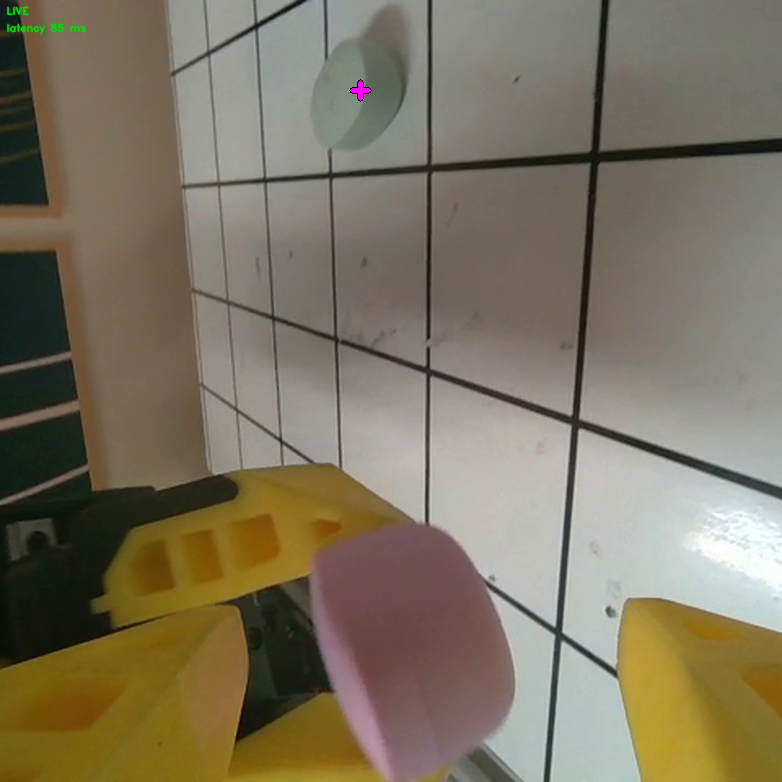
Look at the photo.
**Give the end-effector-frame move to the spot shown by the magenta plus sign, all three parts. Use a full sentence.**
To land the fingertips on the spot shown by the magenta plus sign, translate the gripper 2.9 cm left, 6.7 cm up and 26.6 cm forward.

